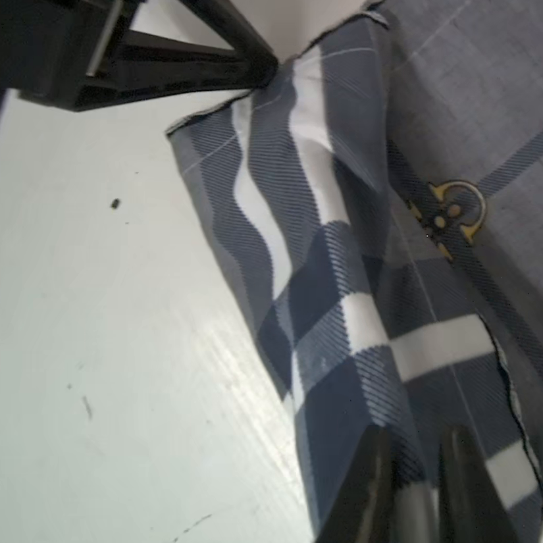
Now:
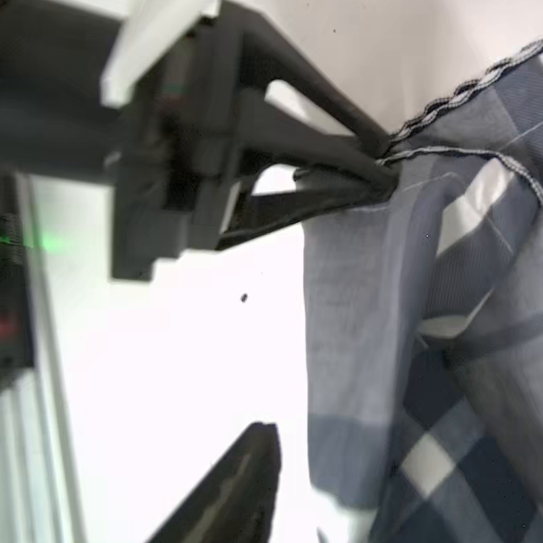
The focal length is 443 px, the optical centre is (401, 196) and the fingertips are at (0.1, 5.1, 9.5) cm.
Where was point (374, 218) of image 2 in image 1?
[272, 89]
